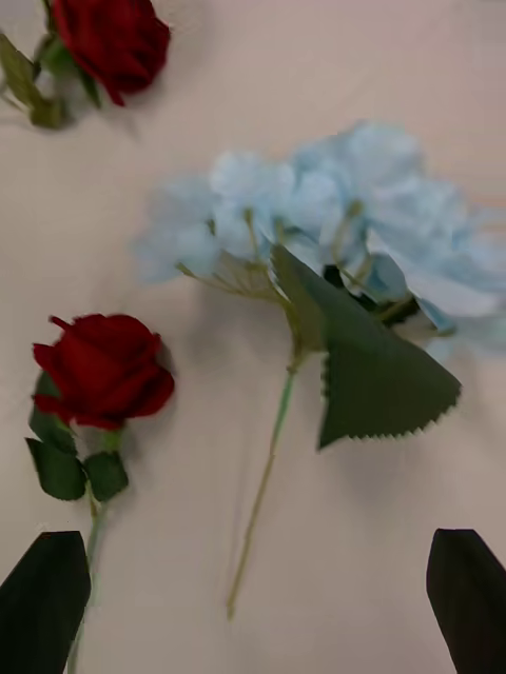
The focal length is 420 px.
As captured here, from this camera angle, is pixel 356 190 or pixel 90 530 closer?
pixel 356 190

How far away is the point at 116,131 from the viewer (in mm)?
315

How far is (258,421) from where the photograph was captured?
0.852 ft

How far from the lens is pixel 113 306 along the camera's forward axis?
307 millimetres

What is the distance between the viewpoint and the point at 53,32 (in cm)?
29.9

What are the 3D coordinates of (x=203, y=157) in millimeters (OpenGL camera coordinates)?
(-30, 125, -285)

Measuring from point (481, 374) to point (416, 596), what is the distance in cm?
12.5

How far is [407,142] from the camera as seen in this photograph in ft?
0.526

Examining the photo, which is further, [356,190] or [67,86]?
[67,86]

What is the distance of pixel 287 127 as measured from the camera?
0.264 m

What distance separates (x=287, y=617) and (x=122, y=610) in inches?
4.82

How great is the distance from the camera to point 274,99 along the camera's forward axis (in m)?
0.268

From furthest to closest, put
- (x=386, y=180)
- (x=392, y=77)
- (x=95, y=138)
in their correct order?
(x=95, y=138) > (x=392, y=77) > (x=386, y=180)

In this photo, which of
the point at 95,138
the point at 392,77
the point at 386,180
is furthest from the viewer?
the point at 95,138

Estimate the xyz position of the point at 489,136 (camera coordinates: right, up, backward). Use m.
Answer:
(0.130, 0.109, -0.220)

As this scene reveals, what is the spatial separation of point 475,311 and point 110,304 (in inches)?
9.56

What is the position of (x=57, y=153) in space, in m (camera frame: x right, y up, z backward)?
(-0.156, 0.152, -0.337)

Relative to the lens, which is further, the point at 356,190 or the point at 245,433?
the point at 245,433

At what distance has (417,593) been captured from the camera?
0.726 ft

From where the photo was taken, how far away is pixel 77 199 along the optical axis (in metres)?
0.326

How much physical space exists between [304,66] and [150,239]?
0.533 feet

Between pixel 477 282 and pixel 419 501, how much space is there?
0.128 meters

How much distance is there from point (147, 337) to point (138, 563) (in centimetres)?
16.0
